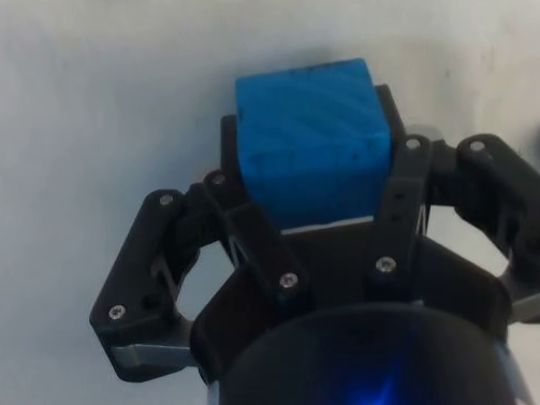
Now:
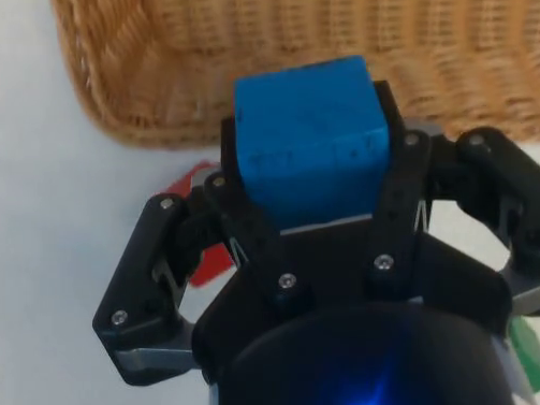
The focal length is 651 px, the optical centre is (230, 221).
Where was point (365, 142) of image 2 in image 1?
moved
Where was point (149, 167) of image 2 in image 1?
out of view
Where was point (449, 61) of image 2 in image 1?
out of view
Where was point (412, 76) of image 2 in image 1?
out of view
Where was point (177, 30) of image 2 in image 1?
out of view
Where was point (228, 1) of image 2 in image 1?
out of view
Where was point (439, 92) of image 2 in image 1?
out of view
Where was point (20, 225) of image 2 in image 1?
out of view
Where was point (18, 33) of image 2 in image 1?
out of view
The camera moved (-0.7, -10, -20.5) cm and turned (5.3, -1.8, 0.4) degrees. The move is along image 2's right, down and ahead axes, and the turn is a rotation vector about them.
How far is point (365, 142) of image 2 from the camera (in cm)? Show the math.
In image 1: it moved, so can't triangulate
Depth by eye ≈ 17.7 cm
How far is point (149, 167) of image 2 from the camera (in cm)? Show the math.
In image 1: out of view, so can't triangulate
Depth by eye ≈ 42.6 cm
